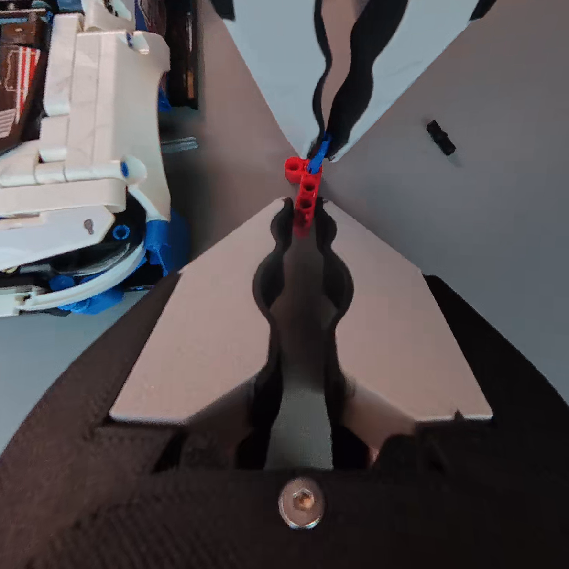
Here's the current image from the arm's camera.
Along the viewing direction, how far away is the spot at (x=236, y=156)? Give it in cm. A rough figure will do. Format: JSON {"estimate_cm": 16}
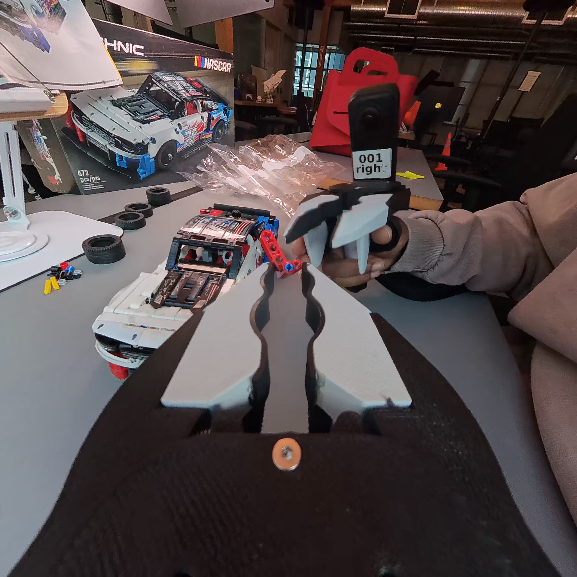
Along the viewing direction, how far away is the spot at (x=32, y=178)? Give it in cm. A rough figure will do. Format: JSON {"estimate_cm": 50}
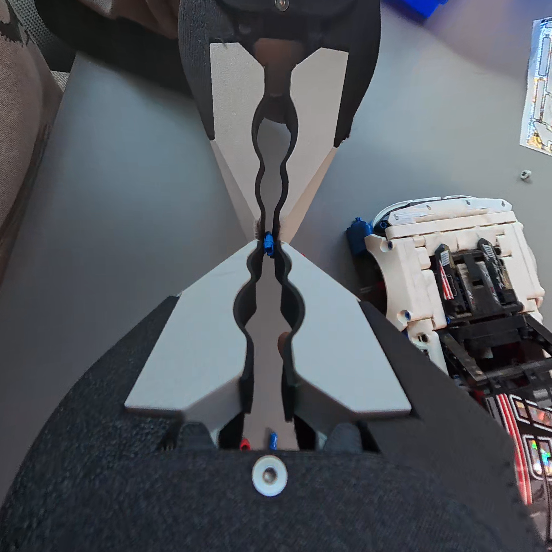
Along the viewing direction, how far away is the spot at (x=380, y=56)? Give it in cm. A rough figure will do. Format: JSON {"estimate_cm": 28}
